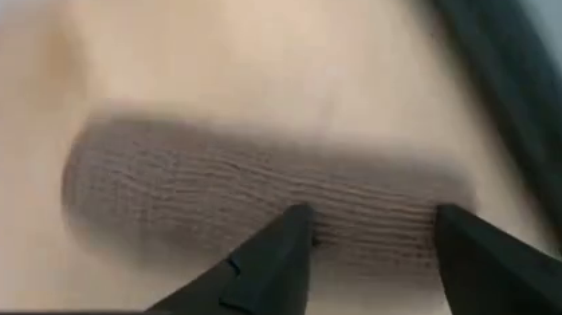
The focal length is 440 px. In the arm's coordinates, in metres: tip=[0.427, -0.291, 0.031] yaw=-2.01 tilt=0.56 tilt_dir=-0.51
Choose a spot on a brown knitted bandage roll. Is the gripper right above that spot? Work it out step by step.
Brown knitted bandage roll: pixel (260, 192)
Going straight down, the gripper lands at: (369, 222)
Error right in the picture ~ -0.028 m
Error up in the picture ~ 0.008 m
Picture right, in the arm's axes = (cos(yaw), sin(yaw)) = (cos(-2.01), sin(-2.01)) = (-0.425, -0.905)
Picture up, in the arm's axes = (-sin(yaw), cos(yaw)) = (0.905, -0.425)
Move = error right * picture right + error up * picture up = -0.028 * (-0.425, -0.905) + 0.008 * (0.905, -0.425) = (0.019, 0.022) m
Goal = tip + move = (0.427, -0.291) + (0.019, 0.022) = (0.446, -0.269) m
Length of the move = sqrt(0.019**2 + 0.022**2) = 0.029 m
Lined up (within 0.02 m)? 0.029 >= 0.02, so no
